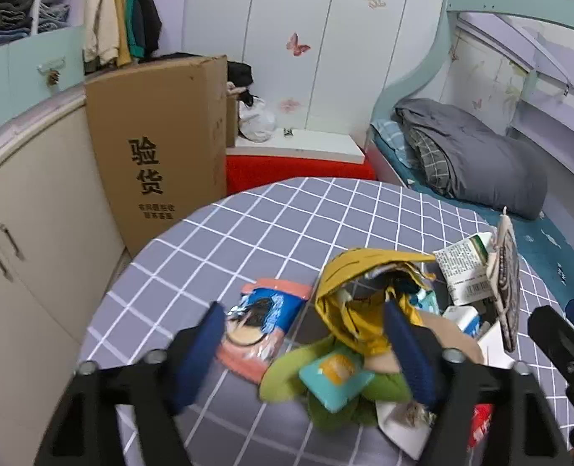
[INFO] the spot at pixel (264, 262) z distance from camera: 23.3 cm
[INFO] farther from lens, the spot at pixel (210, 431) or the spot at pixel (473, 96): The spot at pixel (473, 96)
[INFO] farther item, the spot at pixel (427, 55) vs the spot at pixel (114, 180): The spot at pixel (427, 55)
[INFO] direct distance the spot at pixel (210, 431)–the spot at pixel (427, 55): 169.2 cm
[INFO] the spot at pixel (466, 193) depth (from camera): 87.5 cm
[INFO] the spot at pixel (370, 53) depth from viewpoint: 109.1 cm
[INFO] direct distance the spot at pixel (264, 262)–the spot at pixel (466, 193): 101.4 cm
